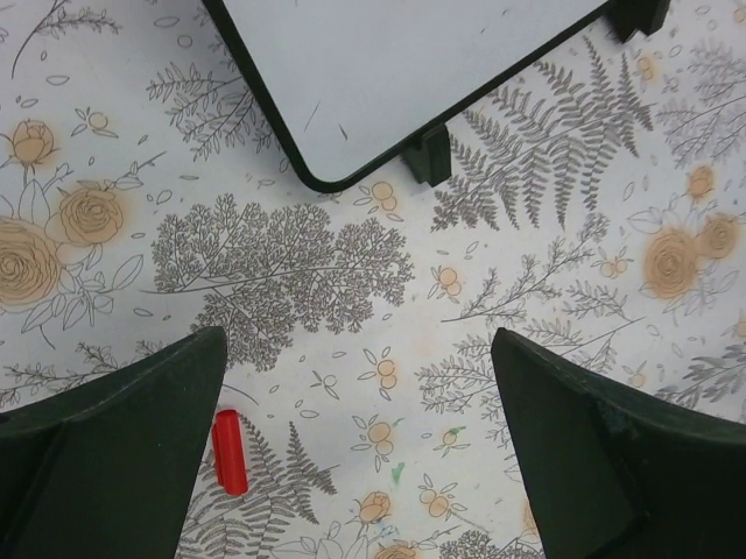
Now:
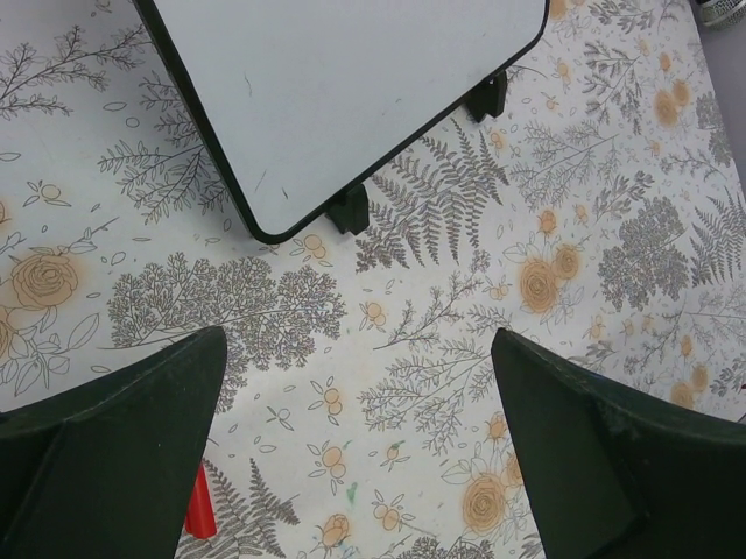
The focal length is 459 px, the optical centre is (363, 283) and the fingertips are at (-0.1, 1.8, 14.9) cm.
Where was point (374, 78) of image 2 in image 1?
out of view
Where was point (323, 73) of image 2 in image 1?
out of view
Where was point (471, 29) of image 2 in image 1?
out of view
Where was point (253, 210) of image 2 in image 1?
[303, 152]
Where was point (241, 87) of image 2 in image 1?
out of view
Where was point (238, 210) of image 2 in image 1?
[284, 152]
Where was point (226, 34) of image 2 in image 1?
out of view
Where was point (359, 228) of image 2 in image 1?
[439, 178]
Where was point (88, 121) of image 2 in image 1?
[137, 40]
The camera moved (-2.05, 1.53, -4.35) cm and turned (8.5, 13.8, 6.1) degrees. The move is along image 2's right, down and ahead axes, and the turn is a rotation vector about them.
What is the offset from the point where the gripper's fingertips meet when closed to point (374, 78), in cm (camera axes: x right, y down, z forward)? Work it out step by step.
Match in image 1: out of view, so can't triangulate
Estimated depth ≈ 25.1 cm
Right of the camera = (x − centre x) × depth / focal length = (374 − 363) × 25.1 / 459 = 0.6 cm
Down from the camera = (y − centre y) × depth / focal length = (78 − 283) × 25.1 / 459 = -11.2 cm
Offset = (right, down, depth) − fingertips = (0.6, -11.2, 25.1) − (-0.1, 1.8, 14.9) = (0.7, -13.0, 10.2) cm
Between the fingers? no
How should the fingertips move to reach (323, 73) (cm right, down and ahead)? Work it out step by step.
Match in image 1: out of view, so can't triangulate
Estimated depth ≈ 22.5 cm
Right of the camera = (x − centre x) × depth / focal length = (323 − 363) × 22.5 / 459 = -2.0 cm
Down from the camera = (y − centre y) × depth / focal length = (73 − 283) × 22.5 / 459 = -10.3 cm
Offset = (right, down, depth) − fingertips = (-2.0, -10.3, 22.5) − (-0.1, 1.8, 14.9) = (-1.9, -12.1, 7.6) cm
Between the fingers? no
